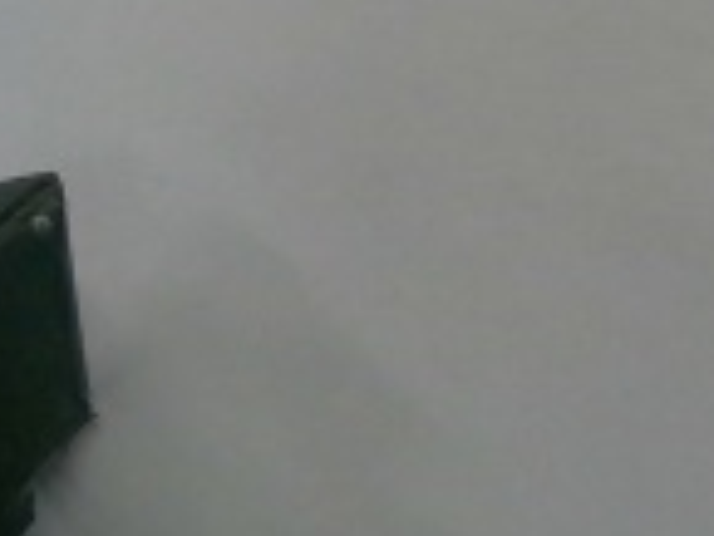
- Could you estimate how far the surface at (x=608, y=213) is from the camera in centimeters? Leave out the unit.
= 11.6
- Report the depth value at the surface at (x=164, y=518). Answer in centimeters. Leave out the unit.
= 11.3
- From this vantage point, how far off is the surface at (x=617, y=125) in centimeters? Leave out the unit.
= 11.9
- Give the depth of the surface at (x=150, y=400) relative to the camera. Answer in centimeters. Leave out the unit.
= 11.5
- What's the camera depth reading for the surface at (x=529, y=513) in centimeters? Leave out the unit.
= 11.0
